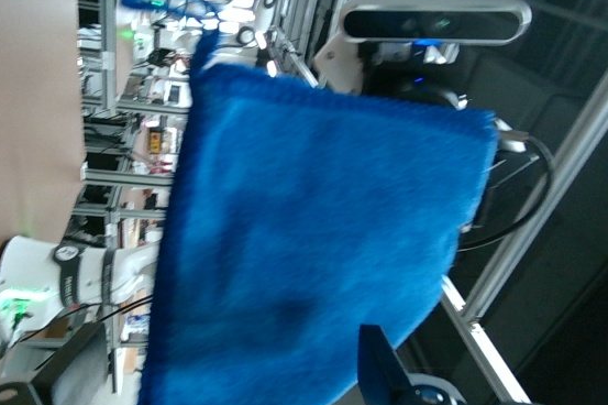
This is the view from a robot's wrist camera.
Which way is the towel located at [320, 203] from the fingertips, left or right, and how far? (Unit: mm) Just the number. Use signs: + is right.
+31

